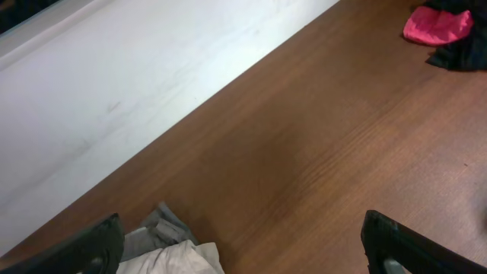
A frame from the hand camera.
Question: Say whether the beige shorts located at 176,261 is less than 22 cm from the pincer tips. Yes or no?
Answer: No

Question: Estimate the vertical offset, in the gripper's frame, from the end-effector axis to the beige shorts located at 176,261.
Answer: Down 34.6 cm

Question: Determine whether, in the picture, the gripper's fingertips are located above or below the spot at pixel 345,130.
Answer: Below

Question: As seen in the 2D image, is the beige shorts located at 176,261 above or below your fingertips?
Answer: Below

